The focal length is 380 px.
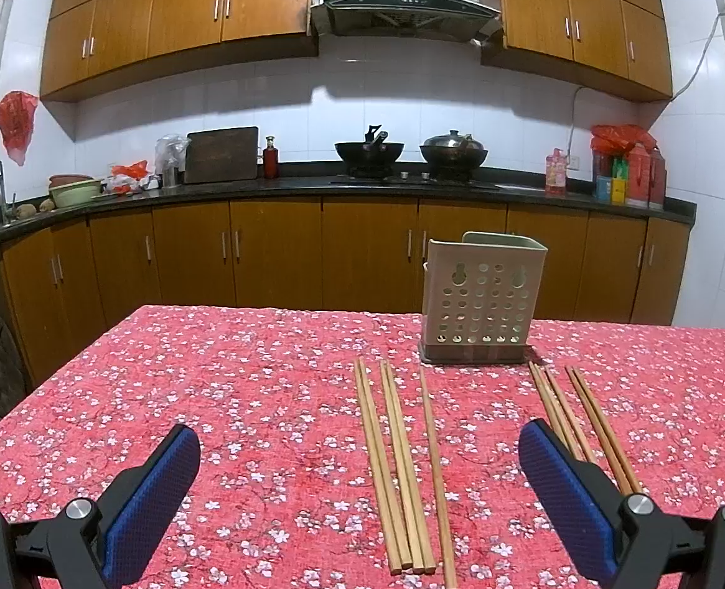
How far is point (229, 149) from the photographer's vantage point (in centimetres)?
189.5

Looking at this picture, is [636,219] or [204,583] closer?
[204,583]

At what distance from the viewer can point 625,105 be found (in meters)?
1.83

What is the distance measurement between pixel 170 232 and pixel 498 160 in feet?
5.66

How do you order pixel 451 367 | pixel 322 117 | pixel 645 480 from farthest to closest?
pixel 322 117
pixel 451 367
pixel 645 480

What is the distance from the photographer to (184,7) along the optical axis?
1.34 meters

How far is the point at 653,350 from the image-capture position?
1.537 ft

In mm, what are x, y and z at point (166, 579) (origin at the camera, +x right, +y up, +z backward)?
(-120, -171, -162)

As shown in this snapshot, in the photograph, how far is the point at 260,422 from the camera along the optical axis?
12.88 inches

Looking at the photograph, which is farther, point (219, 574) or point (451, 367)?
point (451, 367)

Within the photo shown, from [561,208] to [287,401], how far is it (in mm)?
1566

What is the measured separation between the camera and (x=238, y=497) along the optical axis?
0.786ft

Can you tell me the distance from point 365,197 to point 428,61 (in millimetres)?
1013

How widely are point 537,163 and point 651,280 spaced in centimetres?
91.6

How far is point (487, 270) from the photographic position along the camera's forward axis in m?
0.40

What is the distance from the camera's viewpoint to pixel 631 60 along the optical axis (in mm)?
1416

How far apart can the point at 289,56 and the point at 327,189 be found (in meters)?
0.95

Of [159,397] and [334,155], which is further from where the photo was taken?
[334,155]

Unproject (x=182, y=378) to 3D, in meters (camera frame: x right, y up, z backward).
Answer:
(-0.199, -0.091, -0.386)

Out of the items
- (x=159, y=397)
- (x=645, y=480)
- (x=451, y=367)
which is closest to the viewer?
(x=645, y=480)

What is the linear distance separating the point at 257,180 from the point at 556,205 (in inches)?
55.90

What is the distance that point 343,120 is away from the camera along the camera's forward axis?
1.91 m

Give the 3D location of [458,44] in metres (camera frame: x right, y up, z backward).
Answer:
(0.537, 1.407, -1.773)
